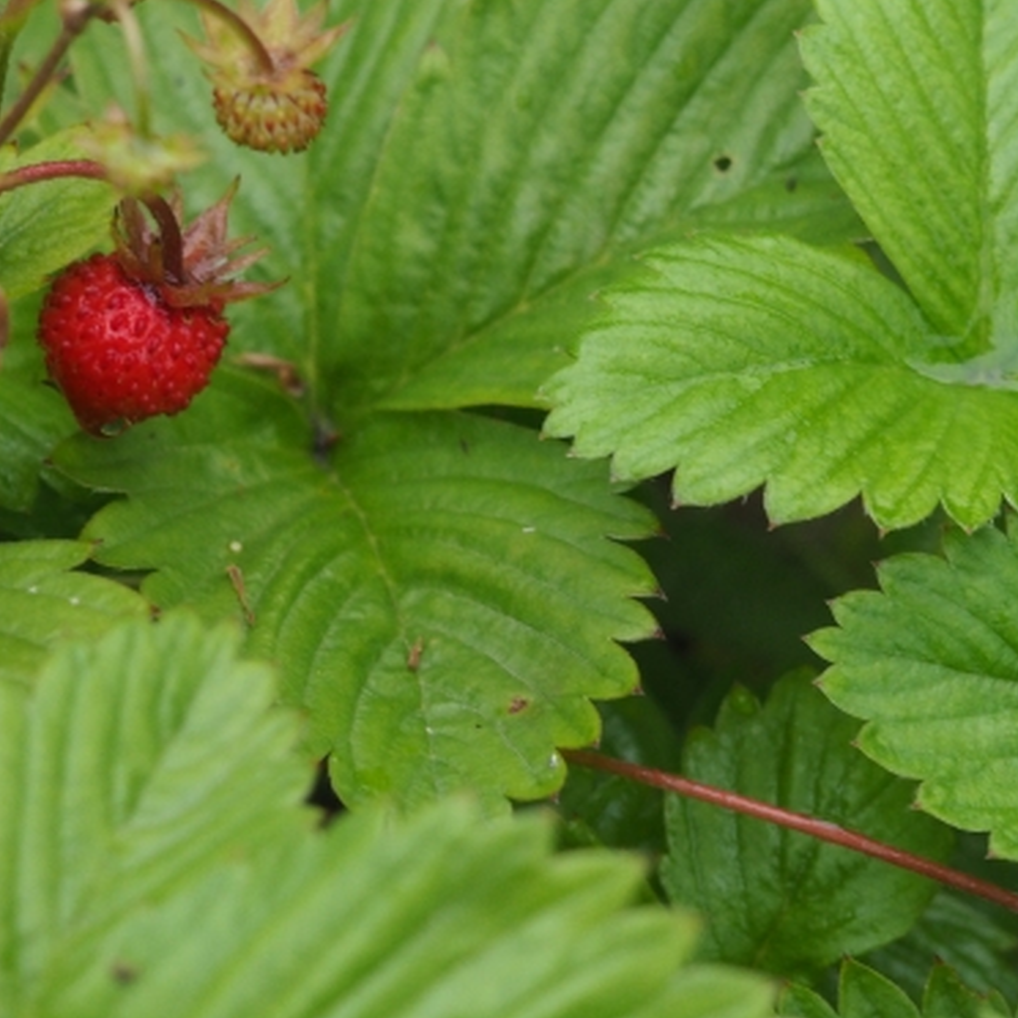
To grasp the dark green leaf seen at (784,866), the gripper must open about 2.0 cm.
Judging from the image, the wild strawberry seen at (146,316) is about 1.8 cm long.
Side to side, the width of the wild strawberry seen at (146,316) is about 1.1 cm.
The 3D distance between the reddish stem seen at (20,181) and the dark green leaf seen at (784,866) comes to 7.3 cm.
